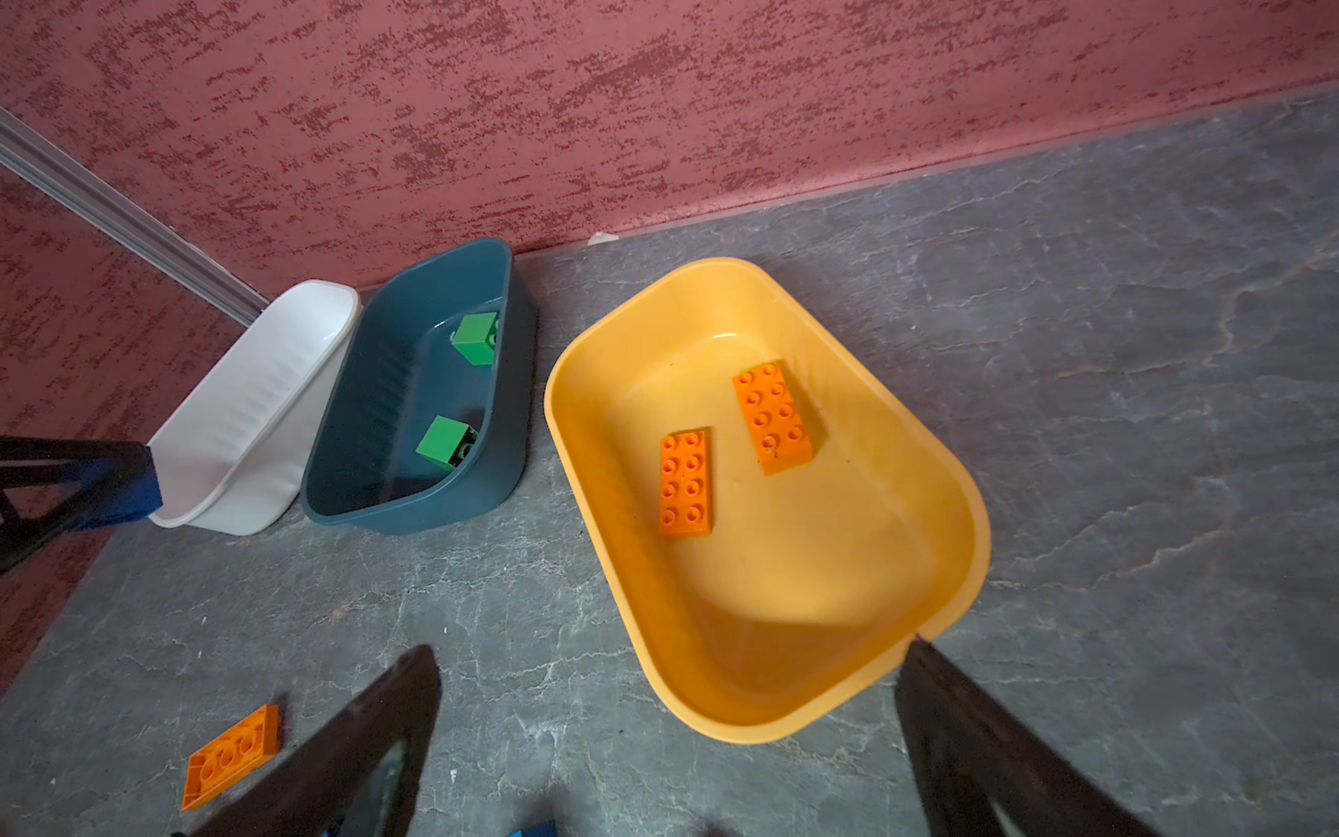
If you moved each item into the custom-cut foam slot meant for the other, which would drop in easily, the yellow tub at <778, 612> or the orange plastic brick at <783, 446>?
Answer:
the orange plastic brick
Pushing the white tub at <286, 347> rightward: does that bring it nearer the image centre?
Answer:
yes
